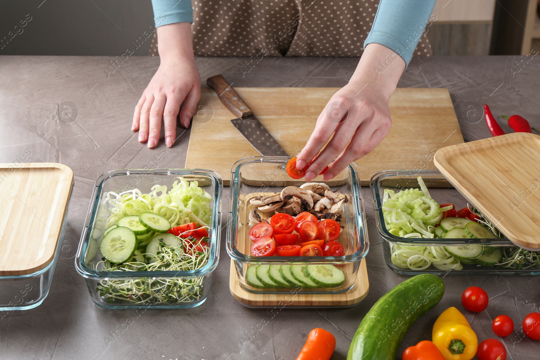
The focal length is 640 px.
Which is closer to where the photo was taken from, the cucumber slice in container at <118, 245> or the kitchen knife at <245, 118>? The cucumber slice in container
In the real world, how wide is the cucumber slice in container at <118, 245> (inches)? About 1.7 in
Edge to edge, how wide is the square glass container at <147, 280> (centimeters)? About 15.4 cm
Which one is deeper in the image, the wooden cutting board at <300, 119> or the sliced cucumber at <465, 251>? The wooden cutting board
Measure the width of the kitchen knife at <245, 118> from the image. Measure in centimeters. About 3.5 cm
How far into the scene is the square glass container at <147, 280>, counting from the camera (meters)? About 0.694 m
